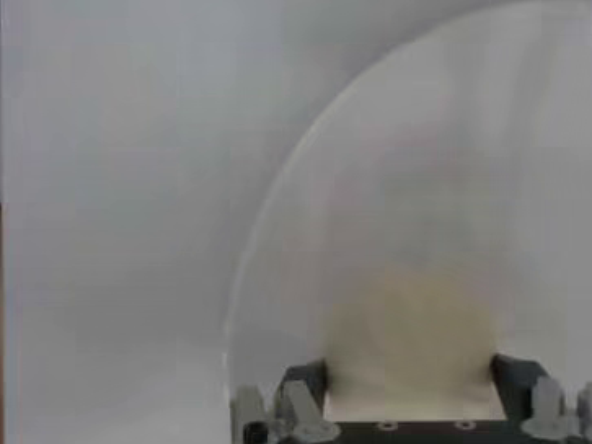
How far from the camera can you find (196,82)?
253 millimetres

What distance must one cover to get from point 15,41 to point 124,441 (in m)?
0.177

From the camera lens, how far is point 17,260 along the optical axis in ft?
0.825

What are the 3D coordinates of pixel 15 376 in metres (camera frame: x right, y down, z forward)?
(-0.117, 0.066, 0.250)

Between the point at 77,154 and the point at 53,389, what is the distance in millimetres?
101

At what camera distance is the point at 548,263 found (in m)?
0.247

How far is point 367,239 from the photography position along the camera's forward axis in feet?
0.782

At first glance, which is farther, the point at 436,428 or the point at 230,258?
the point at 230,258

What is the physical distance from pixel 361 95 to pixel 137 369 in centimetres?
15.4

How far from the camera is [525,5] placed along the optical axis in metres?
0.228

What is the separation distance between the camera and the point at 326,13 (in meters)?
0.253

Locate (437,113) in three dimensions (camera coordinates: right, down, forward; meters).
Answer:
(0.063, -0.048, 0.234)

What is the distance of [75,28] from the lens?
0.254 m

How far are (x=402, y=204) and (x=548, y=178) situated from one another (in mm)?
75

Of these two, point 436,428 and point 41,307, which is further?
point 41,307

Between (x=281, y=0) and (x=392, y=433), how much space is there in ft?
0.633

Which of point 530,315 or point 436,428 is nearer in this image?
point 436,428

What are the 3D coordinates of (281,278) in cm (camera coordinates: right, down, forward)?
(-0.5, 2.4, 23.4)

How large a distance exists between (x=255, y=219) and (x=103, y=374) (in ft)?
0.307

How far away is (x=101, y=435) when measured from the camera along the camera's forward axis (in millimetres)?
249

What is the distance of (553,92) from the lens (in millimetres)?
235
